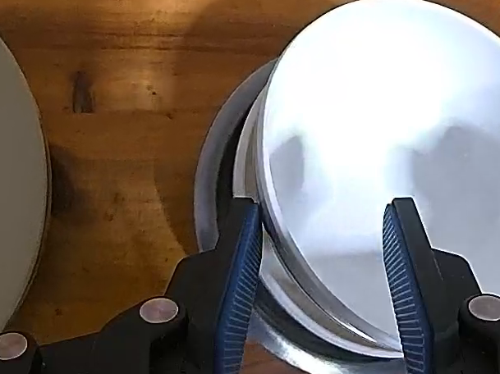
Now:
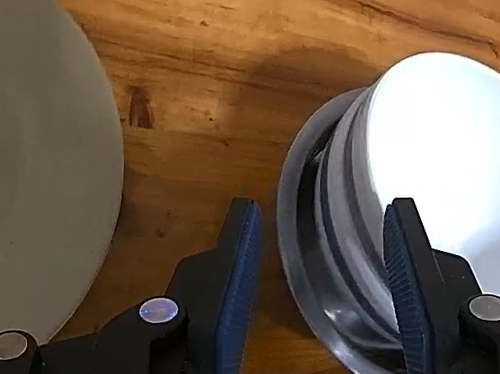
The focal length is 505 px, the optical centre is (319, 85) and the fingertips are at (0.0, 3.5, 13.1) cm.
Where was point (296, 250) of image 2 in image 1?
[212, 216]
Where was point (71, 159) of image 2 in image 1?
[1, 168]
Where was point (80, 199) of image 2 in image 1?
[11, 205]
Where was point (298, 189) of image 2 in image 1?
[223, 157]
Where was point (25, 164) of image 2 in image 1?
out of view
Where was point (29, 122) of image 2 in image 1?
out of view
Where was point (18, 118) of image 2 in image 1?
out of view
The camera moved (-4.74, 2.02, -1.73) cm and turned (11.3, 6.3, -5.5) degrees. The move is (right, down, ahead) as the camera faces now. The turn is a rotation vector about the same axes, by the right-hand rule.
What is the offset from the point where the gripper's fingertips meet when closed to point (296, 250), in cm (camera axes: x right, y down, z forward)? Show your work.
Match in image 1: (212, 216)
Lens distortion: small
Corrected for the turn = (212, 216) rotated by (-11.3, -6.3, 5.5) degrees = (123, 321)
Shift in x = 123 - 296 = -173 px
Pixels from centre = 123 - 319 = -196 px
Depth = (focal length * move right - pixels from centre * move ahead) / shift = (505 * (-4.74) - (-196) * (-1.73)) / (-173) = (-2393.7 - 339.08) / (-173) = -2732.78 / (-173) = 15.8 cm
Right of the camera: about -0.8 cm
Down from the camera: about 5.4 cm
Offset = (right, down, depth) - fingertips = (-0.8, 5.4, 15.8) - (0.0, 3.5, 13.1) = (-0.8, 1.9, 2.7) cm
If I closed now, would that point be between the fingertips? no
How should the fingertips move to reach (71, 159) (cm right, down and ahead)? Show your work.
Match in image 1: (1, 168)
Lens distortion: too large to triangulate
Depth: about 14.0 cm
Right of the camera: about -7.6 cm
Down from the camera: about 2.3 cm
Offset = (right, down, depth) - fingertips = (-7.6, 2.3, 14.0) - (0.0, 3.5, 13.1) = (-7.6, -1.2, 0.9) cm
If I closed now, would that point be between the fingertips? no
